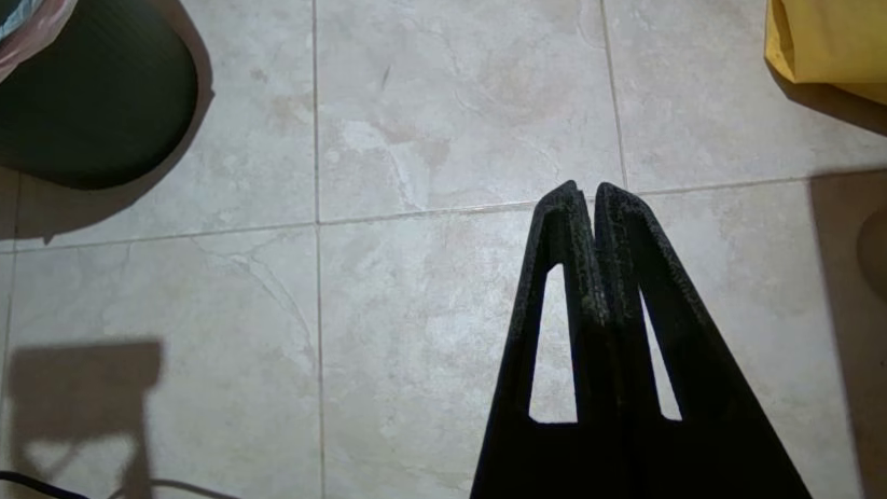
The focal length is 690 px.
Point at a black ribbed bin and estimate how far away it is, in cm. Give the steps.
Pixel: (83, 121)
Opposite edges: (16, 170), (161, 15)
Size in pixels = sqrt((161 - 16)^2 + (170 - 15)^2) = 212 px
Real size ≈ 18.9 cm
Distance from the camera = focal length * real size / size in pixels = 690 * 18.9 / 212 = 61.5 cm
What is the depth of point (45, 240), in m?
0.688
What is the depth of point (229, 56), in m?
0.722
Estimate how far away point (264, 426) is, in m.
0.637
